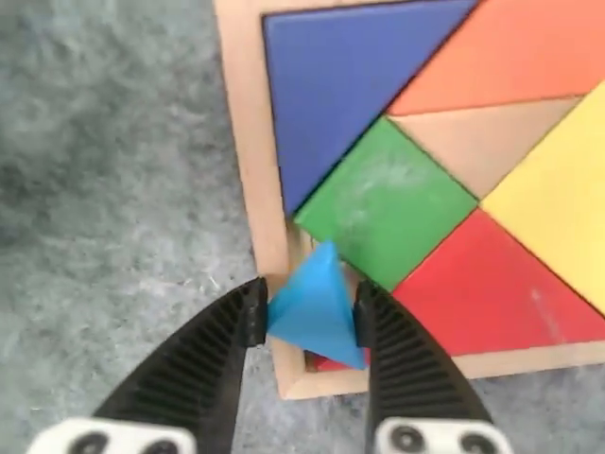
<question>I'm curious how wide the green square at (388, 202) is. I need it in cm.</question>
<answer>About 3.7cm</answer>
